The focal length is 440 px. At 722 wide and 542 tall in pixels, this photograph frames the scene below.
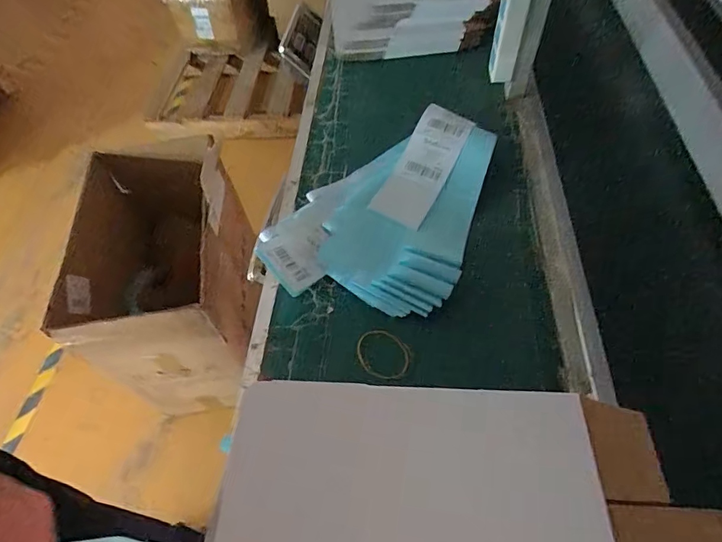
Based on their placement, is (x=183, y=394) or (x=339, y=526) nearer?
(x=339, y=526)

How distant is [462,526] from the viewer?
31.7cm

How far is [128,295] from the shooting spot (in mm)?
1233

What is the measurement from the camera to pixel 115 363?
0.928 m

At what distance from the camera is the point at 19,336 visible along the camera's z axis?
1.421 m

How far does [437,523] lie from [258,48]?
6.389 feet

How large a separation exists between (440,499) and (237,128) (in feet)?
5.470

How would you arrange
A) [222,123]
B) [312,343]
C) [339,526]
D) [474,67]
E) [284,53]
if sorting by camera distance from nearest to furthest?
[339,526]
[312,343]
[474,67]
[284,53]
[222,123]

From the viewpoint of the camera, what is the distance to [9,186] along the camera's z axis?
5.921ft

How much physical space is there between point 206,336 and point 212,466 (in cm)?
55.2

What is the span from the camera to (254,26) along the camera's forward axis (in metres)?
1.787

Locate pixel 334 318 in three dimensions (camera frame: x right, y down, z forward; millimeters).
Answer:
(-35, 62, 573)

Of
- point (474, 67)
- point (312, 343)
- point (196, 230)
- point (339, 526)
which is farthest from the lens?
point (196, 230)

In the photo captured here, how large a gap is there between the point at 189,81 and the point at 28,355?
1298 millimetres

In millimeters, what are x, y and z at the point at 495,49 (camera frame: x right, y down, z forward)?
(245, -405, 801)

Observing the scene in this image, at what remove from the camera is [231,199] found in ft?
3.947

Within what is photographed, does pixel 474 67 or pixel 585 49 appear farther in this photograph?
pixel 474 67

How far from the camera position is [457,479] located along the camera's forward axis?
0.321 meters

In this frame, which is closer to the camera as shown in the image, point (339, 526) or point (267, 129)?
point (339, 526)

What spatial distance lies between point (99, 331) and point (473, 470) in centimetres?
76.1

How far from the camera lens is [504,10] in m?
0.702

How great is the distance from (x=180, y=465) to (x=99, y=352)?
52.6cm

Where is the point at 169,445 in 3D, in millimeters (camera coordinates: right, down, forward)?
(-534, 488, 1222)
